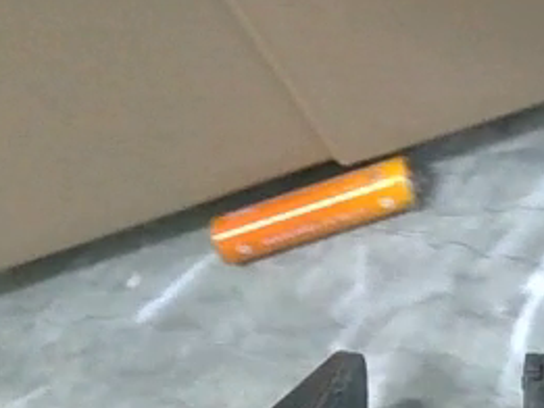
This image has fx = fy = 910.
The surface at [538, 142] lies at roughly 18 cm from the camera.
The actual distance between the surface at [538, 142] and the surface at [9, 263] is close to 11 cm.
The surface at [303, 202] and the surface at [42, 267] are 7 cm apart.
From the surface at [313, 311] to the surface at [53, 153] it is 6 cm.
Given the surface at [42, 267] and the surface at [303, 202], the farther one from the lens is the surface at [42, 267].
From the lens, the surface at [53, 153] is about 18 cm away.
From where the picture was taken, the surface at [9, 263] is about 21 cm away.
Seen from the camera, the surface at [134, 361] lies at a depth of 19 cm.
